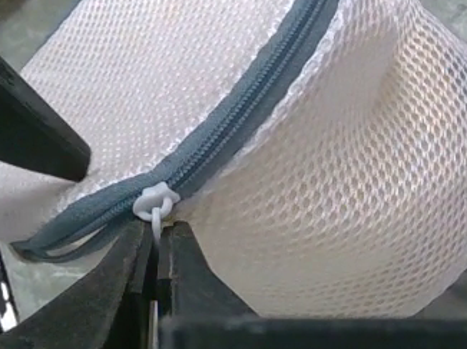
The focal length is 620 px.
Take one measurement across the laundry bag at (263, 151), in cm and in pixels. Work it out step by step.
Actual size ~ 15.0 cm
Edge pixels: (79, 2), (438, 294)
Apparent size = sqrt((438 - 79)**2 + (294 - 2)**2) = 463 px
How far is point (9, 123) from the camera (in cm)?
14.6
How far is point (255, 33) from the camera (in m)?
0.153
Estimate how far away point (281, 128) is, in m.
0.144
